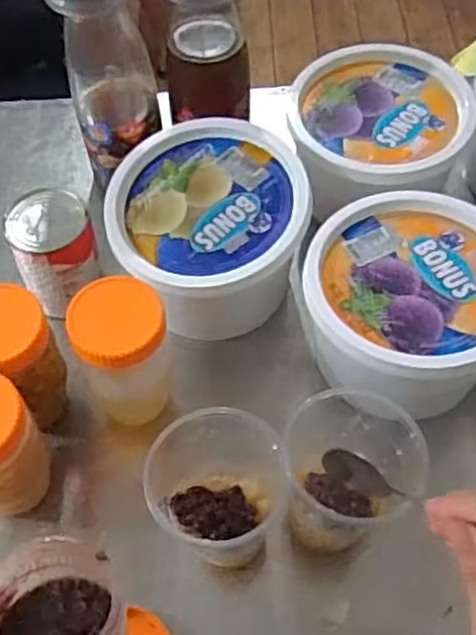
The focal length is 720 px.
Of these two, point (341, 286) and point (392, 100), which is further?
point (392, 100)

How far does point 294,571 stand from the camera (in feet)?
1.860

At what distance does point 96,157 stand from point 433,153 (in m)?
0.332

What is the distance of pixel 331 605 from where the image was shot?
21.58 inches

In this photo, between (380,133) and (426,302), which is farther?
(380,133)

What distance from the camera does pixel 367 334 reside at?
1.811ft

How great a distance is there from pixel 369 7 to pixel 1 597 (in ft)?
8.442

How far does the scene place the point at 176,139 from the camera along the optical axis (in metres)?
0.650

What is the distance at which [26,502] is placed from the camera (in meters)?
0.556

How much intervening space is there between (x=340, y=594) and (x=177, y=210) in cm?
33.9

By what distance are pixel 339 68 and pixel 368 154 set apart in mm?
122

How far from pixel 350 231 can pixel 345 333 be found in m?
0.107

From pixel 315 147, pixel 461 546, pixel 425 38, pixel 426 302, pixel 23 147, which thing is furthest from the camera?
pixel 425 38

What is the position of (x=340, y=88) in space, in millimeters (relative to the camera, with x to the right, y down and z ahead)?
(100, -225, 717)

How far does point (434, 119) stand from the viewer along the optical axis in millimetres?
686

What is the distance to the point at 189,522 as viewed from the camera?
495 mm

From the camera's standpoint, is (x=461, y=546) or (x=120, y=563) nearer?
(x=461, y=546)

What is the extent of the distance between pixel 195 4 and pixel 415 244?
27.7 cm

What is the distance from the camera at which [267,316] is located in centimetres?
68.0

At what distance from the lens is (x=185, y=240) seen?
608 mm

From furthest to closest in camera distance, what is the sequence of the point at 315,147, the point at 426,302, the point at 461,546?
the point at 315,147 → the point at 426,302 → the point at 461,546

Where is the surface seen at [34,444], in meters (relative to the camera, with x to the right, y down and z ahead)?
(-0.152, 0.095, 0.532)

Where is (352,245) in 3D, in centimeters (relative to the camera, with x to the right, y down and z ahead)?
(9.5, -6.0, 60.4)
